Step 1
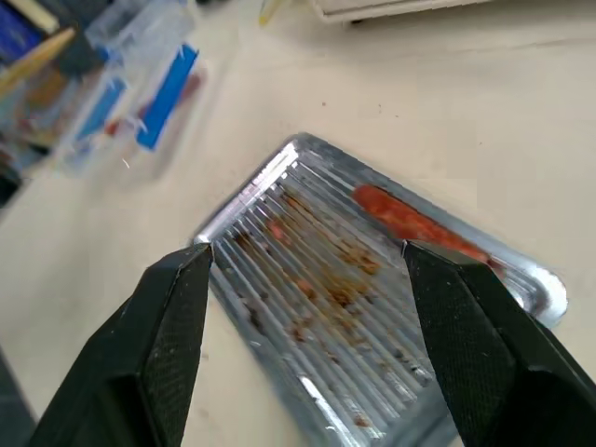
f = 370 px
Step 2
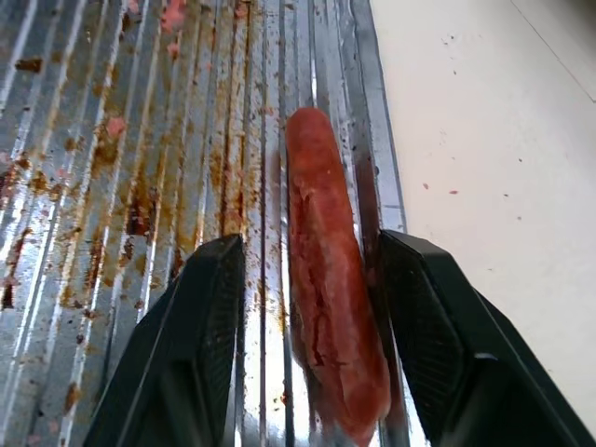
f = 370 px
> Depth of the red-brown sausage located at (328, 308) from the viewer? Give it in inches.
3.5
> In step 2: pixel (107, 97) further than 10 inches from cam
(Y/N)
N.
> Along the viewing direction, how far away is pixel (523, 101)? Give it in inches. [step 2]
6.4
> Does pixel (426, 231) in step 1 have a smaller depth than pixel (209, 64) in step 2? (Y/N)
N.
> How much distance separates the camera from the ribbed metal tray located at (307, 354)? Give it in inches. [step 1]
8.4
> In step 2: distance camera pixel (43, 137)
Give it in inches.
4.7
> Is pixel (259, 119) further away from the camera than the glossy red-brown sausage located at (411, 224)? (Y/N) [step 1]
Y.
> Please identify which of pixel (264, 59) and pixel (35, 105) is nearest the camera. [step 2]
pixel (35, 105)
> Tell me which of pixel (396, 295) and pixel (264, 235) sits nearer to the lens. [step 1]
pixel (396, 295)
